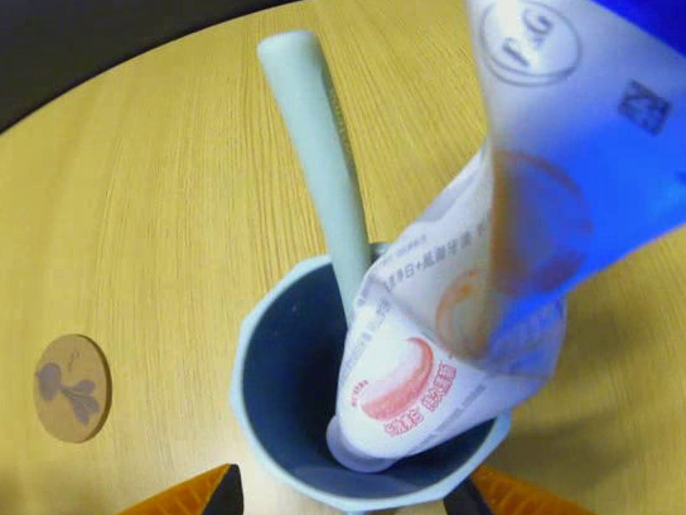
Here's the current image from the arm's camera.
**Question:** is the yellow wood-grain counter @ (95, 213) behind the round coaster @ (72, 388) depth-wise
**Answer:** yes

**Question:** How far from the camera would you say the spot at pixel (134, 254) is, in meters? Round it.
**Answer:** Maybe 0.25 m.

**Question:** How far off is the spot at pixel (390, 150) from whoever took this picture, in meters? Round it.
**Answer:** It's about 0.25 m away.

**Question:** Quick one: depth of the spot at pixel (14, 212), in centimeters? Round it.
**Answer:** The spot at pixel (14, 212) sits about 30 cm away.

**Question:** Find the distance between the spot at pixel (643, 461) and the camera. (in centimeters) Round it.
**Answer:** Close to 14 cm.

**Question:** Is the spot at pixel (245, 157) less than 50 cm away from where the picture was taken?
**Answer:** yes

